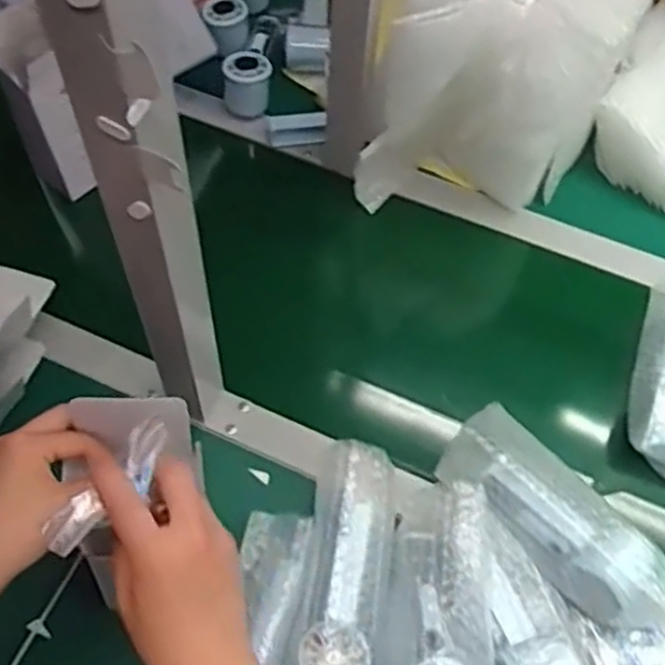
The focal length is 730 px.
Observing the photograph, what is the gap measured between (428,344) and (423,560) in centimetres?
47.8

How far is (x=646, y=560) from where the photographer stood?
0.600m

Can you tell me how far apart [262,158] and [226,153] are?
0.060m

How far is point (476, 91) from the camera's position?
2.190 ft

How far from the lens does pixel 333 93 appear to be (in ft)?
2.625

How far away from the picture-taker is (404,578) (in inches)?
23.51

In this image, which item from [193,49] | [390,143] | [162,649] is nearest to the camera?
[162,649]

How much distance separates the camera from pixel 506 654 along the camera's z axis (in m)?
0.559

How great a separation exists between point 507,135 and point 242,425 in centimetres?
37.8

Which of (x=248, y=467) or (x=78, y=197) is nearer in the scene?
(x=248, y=467)

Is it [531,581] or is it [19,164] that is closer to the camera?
[531,581]

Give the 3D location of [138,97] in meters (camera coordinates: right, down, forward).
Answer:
(-0.093, -0.112, 0.344)

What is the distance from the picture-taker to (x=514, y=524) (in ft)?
2.079

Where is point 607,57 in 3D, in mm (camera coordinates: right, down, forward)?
(244, -244, 631)

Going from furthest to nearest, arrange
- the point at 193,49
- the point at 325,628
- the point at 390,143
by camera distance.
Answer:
the point at 193,49, the point at 390,143, the point at 325,628

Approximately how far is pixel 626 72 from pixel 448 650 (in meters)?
0.637

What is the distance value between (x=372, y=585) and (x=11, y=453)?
27.9cm

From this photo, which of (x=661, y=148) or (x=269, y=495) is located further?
(x=661, y=148)

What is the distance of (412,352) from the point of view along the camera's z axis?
3.483 feet

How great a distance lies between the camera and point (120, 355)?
73.2cm

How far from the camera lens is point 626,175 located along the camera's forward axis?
0.838 m

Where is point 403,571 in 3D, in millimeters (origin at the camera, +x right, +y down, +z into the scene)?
(57, 188, 599)

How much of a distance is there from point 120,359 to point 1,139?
0.616 meters
